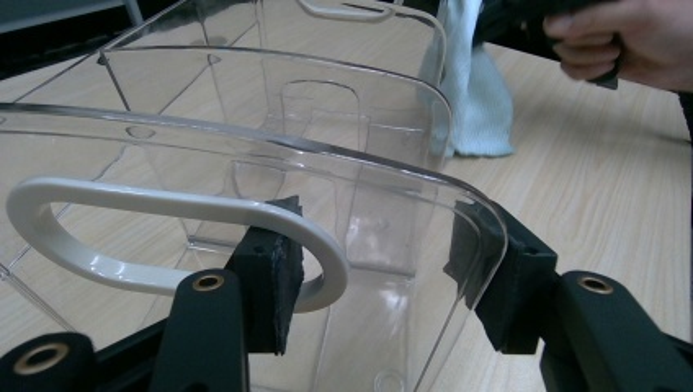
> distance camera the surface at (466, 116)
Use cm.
29.5cm from the camera.
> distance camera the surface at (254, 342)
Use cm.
7.5cm from the camera.
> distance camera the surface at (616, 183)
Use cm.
28.6cm from the camera.
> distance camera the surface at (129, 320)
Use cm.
18.9cm from the camera.
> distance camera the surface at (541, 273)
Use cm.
7.0cm from the camera.
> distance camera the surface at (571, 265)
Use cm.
22.7cm from the camera.
